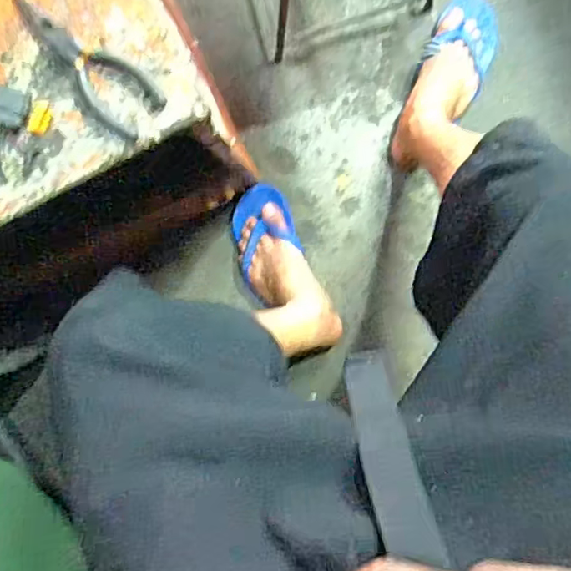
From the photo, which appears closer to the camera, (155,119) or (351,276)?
(155,119)

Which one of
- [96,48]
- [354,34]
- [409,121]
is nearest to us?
[96,48]

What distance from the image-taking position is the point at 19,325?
83.6cm

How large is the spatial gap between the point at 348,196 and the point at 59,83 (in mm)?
567

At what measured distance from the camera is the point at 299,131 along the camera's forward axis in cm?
94.6

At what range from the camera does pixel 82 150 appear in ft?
1.53

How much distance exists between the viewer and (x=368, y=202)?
3.117 feet

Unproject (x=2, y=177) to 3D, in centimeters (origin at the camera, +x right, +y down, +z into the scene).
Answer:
(-24.2, -9.3, 47.2)

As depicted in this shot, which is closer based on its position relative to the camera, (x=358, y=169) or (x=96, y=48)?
(x=96, y=48)

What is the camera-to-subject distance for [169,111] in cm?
45.7

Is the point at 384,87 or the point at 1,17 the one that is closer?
the point at 1,17

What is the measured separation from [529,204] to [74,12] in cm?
40.2

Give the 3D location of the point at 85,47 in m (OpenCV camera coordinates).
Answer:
(-0.164, -0.196, 0.453)

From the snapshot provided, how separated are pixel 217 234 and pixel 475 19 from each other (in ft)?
1.77

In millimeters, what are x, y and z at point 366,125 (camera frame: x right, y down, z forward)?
(136, -269, 935)

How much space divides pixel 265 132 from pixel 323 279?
269mm

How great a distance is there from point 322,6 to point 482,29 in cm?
26.2

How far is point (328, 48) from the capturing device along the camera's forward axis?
936 mm

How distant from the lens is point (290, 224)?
0.92 m

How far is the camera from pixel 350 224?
3.115 feet

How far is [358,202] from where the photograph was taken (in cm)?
95.1

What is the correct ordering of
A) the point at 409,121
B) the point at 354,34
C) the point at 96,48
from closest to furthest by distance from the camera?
1. the point at 96,48
2. the point at 409,121
3. the point at 354,34

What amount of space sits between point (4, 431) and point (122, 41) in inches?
31.18
